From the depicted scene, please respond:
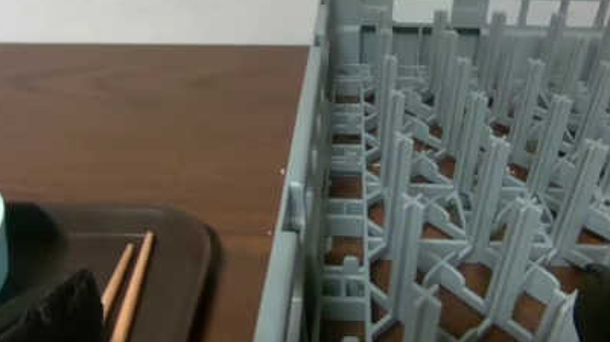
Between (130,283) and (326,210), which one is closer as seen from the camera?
(130,283)

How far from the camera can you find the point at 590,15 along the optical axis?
1.431 feet

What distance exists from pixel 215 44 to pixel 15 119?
0.231m

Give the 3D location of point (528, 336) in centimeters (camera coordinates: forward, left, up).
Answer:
(25.6, -11.6, -8.5)

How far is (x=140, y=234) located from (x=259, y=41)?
0.327 meters

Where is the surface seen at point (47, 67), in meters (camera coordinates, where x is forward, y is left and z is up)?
(0.557, 0.288, 0.117)

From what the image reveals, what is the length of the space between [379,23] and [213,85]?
0.182 m

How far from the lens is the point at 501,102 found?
0.434m

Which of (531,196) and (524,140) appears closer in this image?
(531,196)

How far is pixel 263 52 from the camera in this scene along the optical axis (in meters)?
0.578

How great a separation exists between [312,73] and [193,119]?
0.188 m

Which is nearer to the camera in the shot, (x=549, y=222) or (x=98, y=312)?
(x=98, y=312)

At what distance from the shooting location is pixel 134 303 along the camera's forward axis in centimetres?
28.9

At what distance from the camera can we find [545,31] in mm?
427

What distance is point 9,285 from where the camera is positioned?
0.307m

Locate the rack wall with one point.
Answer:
(301, 254)

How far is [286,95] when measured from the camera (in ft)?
1.624

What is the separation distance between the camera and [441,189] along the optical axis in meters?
0.348
